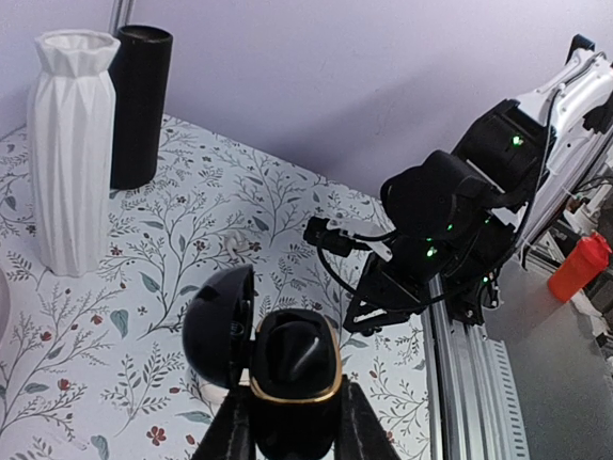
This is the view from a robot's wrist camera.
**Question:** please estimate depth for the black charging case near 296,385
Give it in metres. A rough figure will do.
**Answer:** 0.08 m, roughly.

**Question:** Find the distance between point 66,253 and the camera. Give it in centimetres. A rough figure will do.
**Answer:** 31 cm or so.

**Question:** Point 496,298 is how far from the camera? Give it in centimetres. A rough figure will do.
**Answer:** Approximately 60 cm.

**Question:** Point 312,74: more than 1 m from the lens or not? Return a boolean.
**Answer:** false

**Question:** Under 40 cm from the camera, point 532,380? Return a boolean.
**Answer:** false

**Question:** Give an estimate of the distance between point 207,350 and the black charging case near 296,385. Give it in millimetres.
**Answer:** 24 mm

